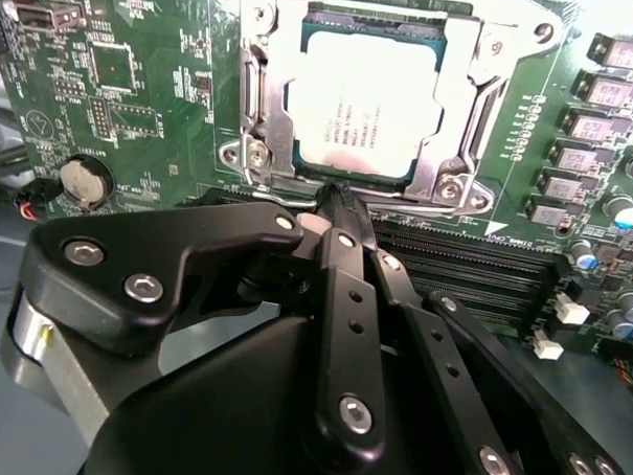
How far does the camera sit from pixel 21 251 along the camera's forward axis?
20.1 cm

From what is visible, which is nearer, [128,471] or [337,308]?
[128,471]

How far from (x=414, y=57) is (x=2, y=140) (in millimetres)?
200

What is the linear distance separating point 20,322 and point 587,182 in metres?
0.16

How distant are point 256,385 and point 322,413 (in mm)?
14

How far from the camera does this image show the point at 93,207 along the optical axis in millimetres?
182

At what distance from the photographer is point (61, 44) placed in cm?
15.0

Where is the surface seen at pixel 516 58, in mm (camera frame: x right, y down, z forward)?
(59, -53, 121)

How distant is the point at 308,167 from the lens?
0.15m

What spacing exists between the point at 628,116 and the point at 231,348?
134 millimetres

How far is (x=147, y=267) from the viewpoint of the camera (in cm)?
7.7

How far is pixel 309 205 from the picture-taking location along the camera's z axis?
0.16 meters

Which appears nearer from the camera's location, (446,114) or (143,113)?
(446,114)

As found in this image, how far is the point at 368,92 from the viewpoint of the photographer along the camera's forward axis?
13.0 cm

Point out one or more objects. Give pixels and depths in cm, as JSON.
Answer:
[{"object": "round coin battery", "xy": [84, 180], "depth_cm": 17.5}, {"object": "green motherboard", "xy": [136, 95], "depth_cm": 15.5}, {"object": "cpu", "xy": [367, 108], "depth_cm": 13.3}, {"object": "silver metal retention bracket", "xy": [253, 106], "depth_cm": 14.2}]

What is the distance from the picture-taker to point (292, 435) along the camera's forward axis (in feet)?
0.21

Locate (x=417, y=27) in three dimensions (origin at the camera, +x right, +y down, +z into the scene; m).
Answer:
(0.029, -0.061, 0.119)

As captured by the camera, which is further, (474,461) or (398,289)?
(398,289)
